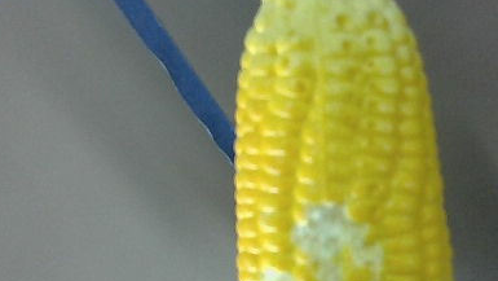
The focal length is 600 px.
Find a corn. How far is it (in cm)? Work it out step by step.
Location: (346, 249)
Endpoints: (235, 198), (441, 190)
Apparent size = sqrt((441 - 235)**2 + (198 - 190)**2) = 206 px
Actual size ~ 4.1 cm
Distance = focal length * actual size / apparent size = 600 * 4.1 / 206 = 11.9 cm
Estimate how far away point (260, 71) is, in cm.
11.5
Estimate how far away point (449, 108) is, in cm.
23.7
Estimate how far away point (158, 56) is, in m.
0.241
